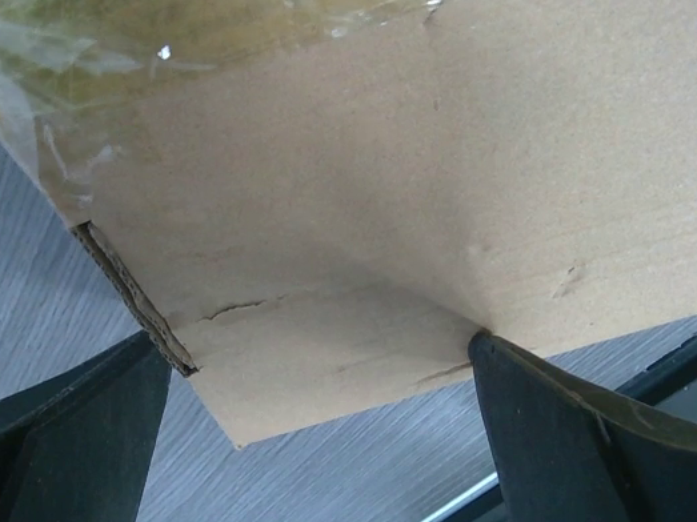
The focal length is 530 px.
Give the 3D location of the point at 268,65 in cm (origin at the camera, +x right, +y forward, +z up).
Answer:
(-1.3, 8.7, 3.2)

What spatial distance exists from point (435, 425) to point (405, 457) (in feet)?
0.087

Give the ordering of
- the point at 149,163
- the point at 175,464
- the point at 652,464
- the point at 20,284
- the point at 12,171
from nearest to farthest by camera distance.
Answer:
the point at 652,464 → the point at 149,163 → the point at 12,171 → the point at 20,284 → the point at 175,464

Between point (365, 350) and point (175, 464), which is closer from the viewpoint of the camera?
point (365, 350)

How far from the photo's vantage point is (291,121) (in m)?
0.094

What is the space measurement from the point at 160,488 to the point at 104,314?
0.352 ft

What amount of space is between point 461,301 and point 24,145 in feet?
0.329

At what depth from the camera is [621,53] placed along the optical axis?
100 millimetres

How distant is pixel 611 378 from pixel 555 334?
0.334ft

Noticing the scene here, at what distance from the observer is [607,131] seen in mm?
110

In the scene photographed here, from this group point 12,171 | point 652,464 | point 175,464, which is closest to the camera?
point 652,464

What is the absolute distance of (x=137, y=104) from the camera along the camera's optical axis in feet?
0.280

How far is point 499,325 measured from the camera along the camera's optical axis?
0.143m

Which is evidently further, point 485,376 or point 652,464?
point 485,376

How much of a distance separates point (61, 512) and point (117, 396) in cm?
2.7

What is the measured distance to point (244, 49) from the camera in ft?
0.278

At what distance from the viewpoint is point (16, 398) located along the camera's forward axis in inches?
3.55

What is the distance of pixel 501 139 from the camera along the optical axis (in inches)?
4.18

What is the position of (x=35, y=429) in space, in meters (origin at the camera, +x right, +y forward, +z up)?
(-0.048, 0.078, -0.026)

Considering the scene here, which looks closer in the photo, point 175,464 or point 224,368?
point 224,368

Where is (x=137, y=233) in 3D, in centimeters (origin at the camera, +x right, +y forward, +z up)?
(-4.1, 10.0, 0.5)

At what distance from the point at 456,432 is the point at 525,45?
0.182 meters

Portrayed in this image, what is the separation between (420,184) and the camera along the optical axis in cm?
10.9
